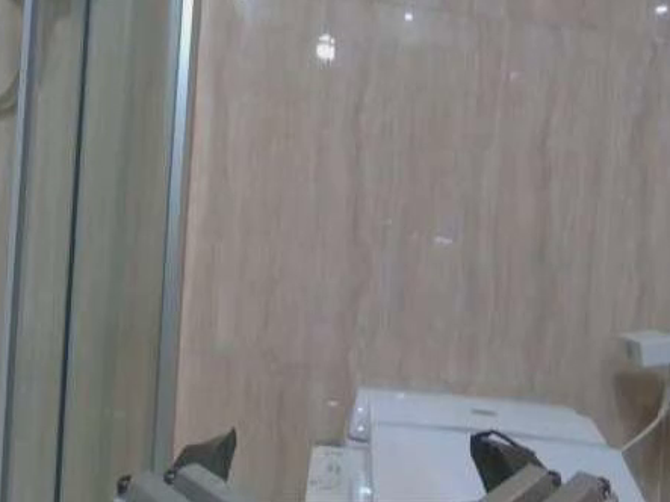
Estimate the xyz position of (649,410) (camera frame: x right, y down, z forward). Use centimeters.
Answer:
(65.8, 25.1, 101.1)

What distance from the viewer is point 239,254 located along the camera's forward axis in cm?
103.4

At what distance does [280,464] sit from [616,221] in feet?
2.63

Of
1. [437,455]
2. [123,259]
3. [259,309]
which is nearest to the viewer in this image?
[437,455]

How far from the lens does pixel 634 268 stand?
1.03 meters

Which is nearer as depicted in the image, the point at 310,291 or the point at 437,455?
the point at 437,455

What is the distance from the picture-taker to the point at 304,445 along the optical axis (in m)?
1.01

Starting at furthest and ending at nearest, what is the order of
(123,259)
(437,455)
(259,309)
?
1. (259,309)
2. (123,259)
3. (437,455)

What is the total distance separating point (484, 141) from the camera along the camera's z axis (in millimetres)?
1039

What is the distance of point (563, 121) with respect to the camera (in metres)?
1.04

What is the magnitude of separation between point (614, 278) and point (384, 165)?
51.6 centimetres

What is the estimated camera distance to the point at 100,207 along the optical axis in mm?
810

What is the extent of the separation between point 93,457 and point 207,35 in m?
0.67

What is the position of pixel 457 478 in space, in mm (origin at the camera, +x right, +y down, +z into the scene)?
(164, 231, 649)

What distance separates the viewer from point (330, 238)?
103.3cm

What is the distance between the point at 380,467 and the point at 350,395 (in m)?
0.37

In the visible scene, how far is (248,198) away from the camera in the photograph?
1.04 metres

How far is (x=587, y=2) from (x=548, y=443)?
28.67 inches

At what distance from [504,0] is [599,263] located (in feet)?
1.51

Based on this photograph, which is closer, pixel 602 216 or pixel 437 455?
pixel 437 455

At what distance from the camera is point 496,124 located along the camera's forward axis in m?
1.04

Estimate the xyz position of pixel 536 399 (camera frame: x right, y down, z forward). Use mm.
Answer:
(421, 236, 1020)

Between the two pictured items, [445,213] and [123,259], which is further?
[445,213]
